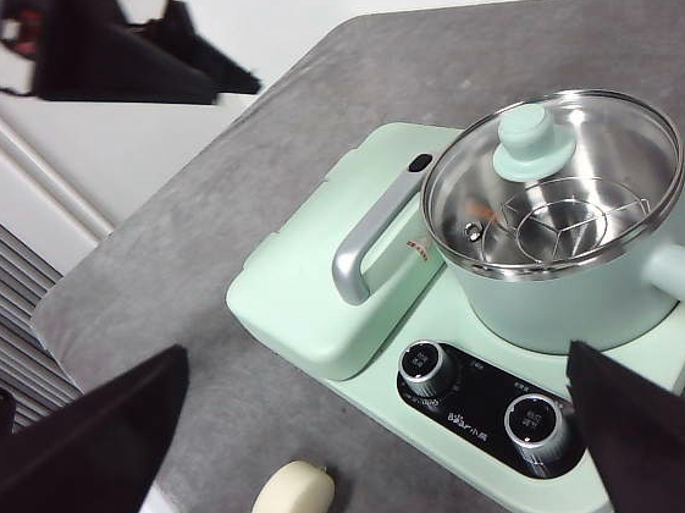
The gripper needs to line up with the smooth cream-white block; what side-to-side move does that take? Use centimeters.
left: 5.7 cm
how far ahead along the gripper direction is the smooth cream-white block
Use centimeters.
approx. 18.5 cm
